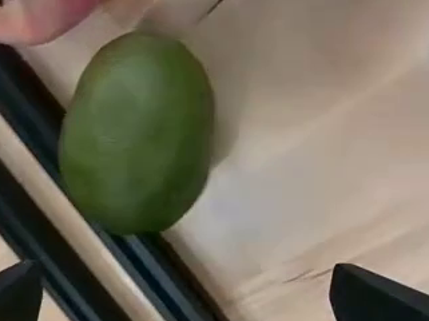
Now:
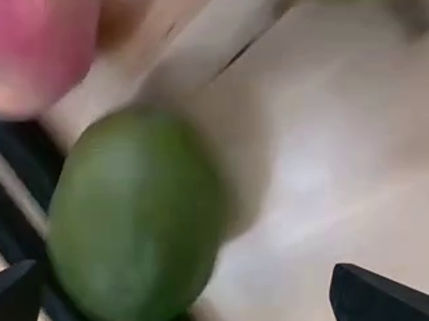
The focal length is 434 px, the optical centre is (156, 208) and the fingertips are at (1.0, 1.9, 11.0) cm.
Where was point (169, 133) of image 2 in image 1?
[178, 50]
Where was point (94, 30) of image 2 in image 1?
out of view
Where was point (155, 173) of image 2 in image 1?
[169, 85]
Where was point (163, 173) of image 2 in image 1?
[176, 85]
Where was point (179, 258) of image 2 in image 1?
[181, 171]
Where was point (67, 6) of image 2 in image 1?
out of view
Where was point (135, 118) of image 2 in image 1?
[148, 36]
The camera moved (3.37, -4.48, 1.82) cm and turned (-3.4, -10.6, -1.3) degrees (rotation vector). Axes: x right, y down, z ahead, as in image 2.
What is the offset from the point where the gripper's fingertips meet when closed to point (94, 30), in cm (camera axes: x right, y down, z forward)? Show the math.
Same point in image 1: out of view, so can't triangulate
Depth by eye ≈ 14.1 cm
Right of the camera = (x - centre x) * depth / focal length = (94 - 156) * 14.1 / 434 = -2.0 cm
Down from the camera = (y - centre y) * depth / focal length = (30 - 208) * 14.1 / 434 = -5.8 cm
Offset = (right, down, depth) - fingertips = (-2.0, -5.8, 14.1) - (1.0, 1.9, 11.0) = (-3.0, -7.7, 3.1) cm
Between the fingers? no
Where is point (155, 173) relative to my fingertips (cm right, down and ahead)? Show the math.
Same point in image 1: (169, 85)
Lens distortion: small
With the camera's turn undone = (169, 85) rotated by (3.4, 10.6, 1.3) degrees = (255, 55)
Parallax in y = 55 - 173 = -118 px
Pixels from centre = 55 - 208 = -153 px
Depth = (focal length * move down - pixels from centre * move ahead) / parallax = (434 * (-4.48) - (-153) * 1.82) / (-118) = (-1944.32 - (-278.46)) / (-118) = -1665.86 / (-118) = 14.1 cm
Right of the camera = (x - centre x) * depth / focal length = (155 - 156) * 14.1 / 434 = 0.0 cm
Down from the camera = (y - centre y) * depth / focal length = (173 - 208) * 14.1 / 434 = -1.1 cm
Offset = (right, down, depth) - fingertips = (0.0, -1.1, 14.1) - (1.0, 1.9, 11.0) = (-1.0, -3.0, 3.1) cm
Between the fingers? no
